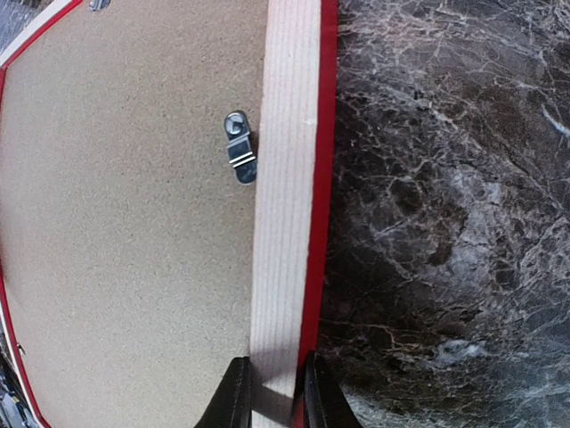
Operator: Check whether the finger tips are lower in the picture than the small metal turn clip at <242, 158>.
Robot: yes
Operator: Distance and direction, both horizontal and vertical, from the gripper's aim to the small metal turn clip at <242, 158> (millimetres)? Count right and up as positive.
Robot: -11, +63
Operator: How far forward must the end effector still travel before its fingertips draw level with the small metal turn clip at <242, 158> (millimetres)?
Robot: 29
